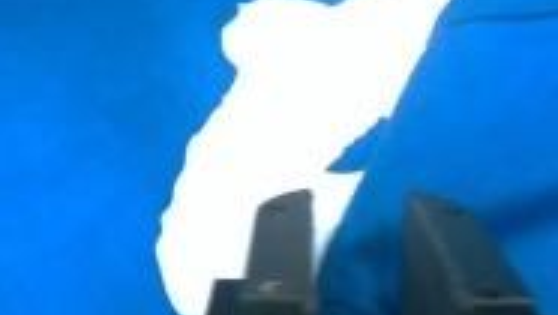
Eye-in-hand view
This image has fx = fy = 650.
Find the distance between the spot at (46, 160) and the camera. Maybe 127 millimeters.
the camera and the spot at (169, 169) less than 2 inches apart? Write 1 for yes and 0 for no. 0
